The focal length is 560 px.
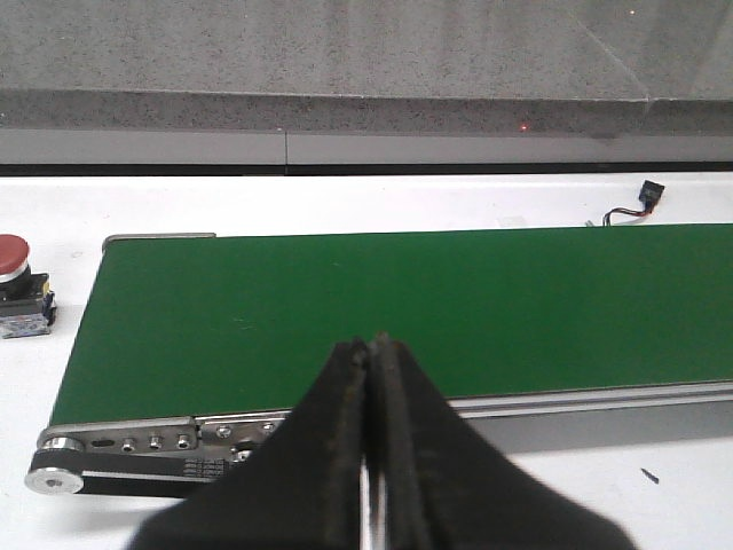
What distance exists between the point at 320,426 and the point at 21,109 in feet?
1.818

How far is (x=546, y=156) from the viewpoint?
0.630 m

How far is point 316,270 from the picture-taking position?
400 millimetres

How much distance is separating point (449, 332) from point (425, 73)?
32.6cm

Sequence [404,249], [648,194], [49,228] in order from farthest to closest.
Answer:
[648,194], [49,228], [404,249]

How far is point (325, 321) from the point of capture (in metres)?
0.367

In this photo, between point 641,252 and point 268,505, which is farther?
point 641,252

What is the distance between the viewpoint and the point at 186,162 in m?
0.584

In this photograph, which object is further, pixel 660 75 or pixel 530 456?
pixel 660 75

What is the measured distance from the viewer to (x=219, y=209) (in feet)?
1.805

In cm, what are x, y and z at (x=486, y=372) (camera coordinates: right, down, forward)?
(7.3, 7.5, 34.5)

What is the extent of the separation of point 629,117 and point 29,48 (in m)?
0.613

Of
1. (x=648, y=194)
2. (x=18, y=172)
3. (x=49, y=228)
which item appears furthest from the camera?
(x=648, y=194)

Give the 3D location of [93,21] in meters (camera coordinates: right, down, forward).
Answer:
(-0.301, -0.251, 0.623)

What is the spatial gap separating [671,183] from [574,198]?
12.6 centimetres

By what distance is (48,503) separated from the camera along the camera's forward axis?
1.108 feet

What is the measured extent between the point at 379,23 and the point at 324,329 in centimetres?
46.3

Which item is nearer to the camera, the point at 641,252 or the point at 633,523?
the point at 633,523

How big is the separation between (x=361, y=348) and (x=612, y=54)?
67.0 centimetres

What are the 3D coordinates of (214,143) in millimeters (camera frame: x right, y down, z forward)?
(-155, -107, 571)

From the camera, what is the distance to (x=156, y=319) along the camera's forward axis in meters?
0.358

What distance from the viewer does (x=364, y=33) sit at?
0.659 m

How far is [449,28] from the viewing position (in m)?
0.692
